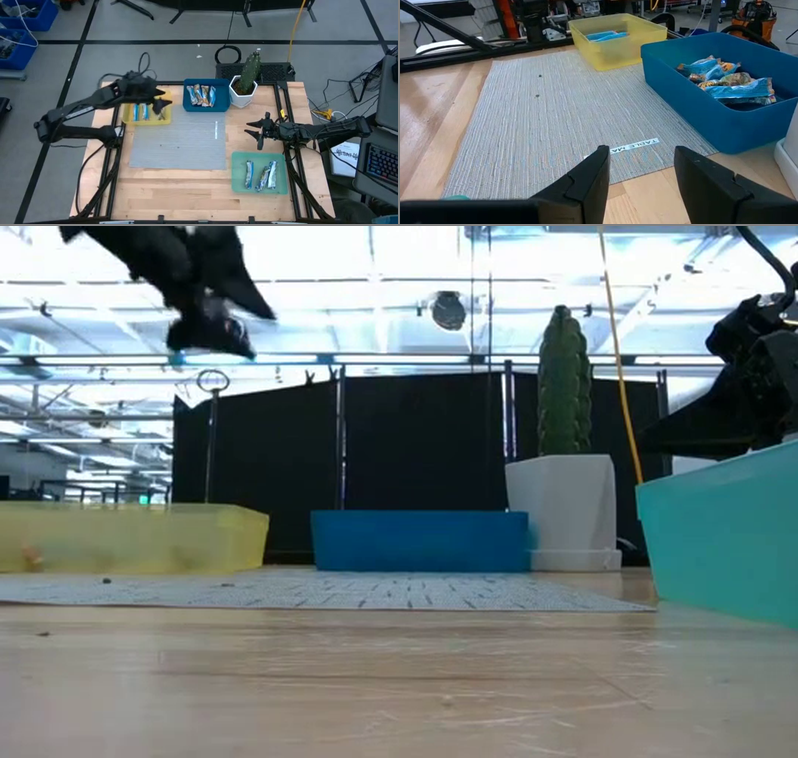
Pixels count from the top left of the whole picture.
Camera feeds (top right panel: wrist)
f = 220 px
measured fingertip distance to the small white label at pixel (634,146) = 7.1 in.
